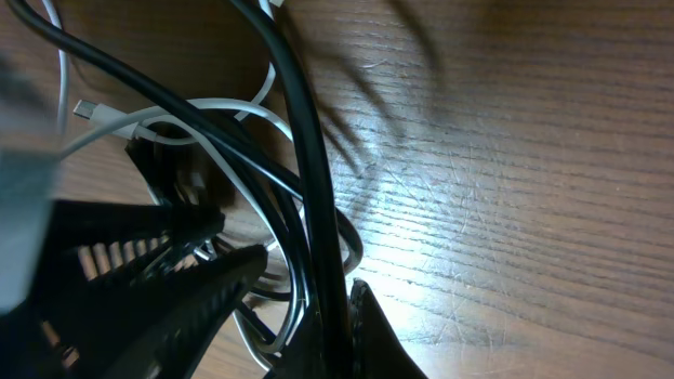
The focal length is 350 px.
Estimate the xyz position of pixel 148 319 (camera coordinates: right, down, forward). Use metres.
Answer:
(-0.055, 0.038, 0.101)

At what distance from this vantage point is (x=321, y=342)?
0.07 m

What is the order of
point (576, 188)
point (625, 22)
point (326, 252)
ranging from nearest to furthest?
point (326, 252), point (625, 22), point (576, 188)

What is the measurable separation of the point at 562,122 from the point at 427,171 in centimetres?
4.7

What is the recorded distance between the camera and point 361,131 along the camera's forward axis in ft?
0.45

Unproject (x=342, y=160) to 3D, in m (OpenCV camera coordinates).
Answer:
(0.002, -0.012, 0.145)

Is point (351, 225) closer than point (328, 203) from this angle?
No

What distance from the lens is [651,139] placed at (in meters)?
0.11

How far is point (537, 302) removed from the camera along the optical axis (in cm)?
15.1

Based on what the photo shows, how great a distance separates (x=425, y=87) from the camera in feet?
0.40

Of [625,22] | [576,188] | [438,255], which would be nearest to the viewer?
[625,22]

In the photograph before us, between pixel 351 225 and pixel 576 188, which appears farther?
pixel 351 225

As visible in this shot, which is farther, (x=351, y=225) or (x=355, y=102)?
(x=351, y=225)

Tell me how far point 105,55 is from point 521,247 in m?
0.18

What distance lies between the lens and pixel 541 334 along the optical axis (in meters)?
0.16

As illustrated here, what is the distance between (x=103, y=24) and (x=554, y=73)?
174 mm

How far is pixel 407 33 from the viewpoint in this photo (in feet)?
0.38

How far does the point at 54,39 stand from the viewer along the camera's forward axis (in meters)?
0.14

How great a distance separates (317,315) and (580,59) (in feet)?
0.35

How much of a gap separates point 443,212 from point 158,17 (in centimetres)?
13.8

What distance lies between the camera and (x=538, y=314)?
15.3 centimetres

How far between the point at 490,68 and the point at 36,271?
0.16 meters

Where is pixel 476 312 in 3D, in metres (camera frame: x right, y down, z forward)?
(0.064, 0.057, 0.162)
